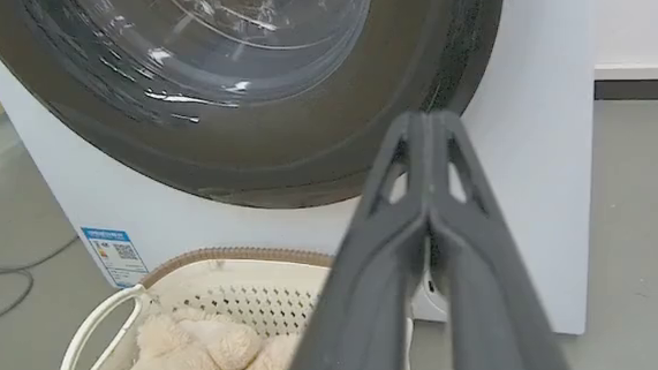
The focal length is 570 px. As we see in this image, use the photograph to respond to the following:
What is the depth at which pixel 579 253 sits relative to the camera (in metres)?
0.53

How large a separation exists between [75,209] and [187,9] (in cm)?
32.2

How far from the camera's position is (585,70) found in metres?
0.41

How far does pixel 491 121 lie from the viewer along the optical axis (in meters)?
0.46

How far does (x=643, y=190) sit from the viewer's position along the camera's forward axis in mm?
780

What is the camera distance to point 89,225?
758 millimetres

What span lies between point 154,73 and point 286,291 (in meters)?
0.27

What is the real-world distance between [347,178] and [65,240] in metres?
0.68

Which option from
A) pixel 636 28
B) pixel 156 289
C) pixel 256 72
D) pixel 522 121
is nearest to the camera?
pixel 522 121

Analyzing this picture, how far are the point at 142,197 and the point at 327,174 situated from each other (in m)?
0.27

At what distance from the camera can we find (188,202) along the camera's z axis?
0.66 m

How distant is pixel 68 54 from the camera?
0.55 meters

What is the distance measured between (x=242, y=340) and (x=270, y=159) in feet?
0.59

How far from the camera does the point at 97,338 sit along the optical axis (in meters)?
0.63

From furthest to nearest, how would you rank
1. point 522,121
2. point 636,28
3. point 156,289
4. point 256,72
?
point 636,28 → point 156,289 → point 256,72 → point 522,121

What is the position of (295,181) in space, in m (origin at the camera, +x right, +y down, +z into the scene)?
(-0.030, -0.004, 0.533)

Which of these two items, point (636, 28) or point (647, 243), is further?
point (636, 28)

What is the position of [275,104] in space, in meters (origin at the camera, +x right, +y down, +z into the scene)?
(-0.048, -0.074, 0.524)

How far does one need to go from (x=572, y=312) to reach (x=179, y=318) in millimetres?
413

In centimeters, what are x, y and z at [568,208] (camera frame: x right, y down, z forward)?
(21.8, 2.3, 49.9)

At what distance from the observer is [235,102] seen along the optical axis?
55.2 centimetres

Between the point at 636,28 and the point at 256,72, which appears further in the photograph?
the point at 636,28
